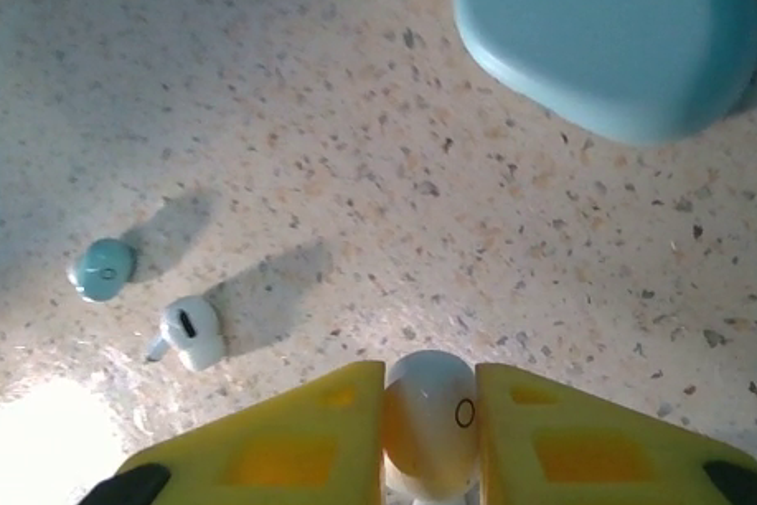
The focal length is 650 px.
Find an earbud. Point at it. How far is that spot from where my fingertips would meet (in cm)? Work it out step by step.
Where the fingertips would meet: at (432, 396), depth ≈ 9.3 cm
Earbud: at (187, 319), depth ≈ 18.4 cm
Ahead = object depth − fingertip depth = 18.4 − 9.3 = 9.1 cm
Right of the fingertips ≈ -6.9 cm
Down from the fingertips ≈ 1.2 cm
Total distance = √(ahead² + right² + down²) = √(9.1² + (-6.9)² + 1.2²) = 11.5 cm
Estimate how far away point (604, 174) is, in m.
0.139
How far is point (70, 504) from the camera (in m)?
0.231
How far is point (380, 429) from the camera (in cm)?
7.3
